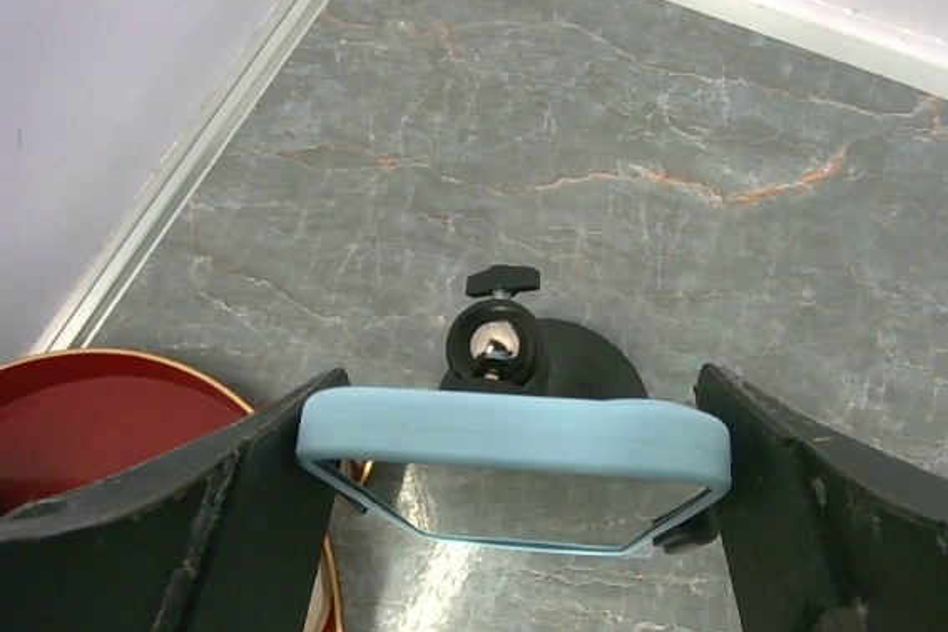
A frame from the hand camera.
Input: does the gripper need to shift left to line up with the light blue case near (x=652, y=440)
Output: Nope
